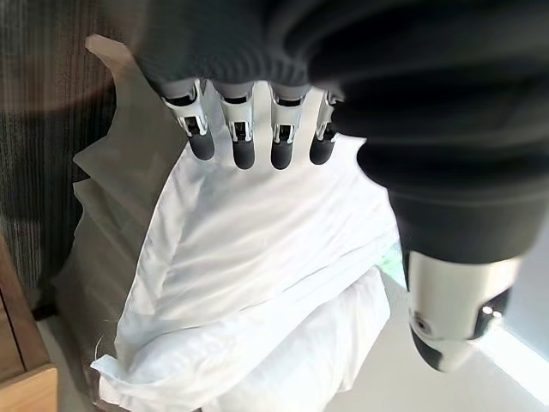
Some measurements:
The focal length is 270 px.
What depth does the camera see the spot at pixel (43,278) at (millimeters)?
818mm

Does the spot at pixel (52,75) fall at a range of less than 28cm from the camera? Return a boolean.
false

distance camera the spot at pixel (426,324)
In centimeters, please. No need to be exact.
8cm

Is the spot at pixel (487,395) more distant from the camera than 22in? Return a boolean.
true

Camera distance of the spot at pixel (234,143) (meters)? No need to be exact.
0.17m

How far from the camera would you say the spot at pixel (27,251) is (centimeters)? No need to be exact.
76cm

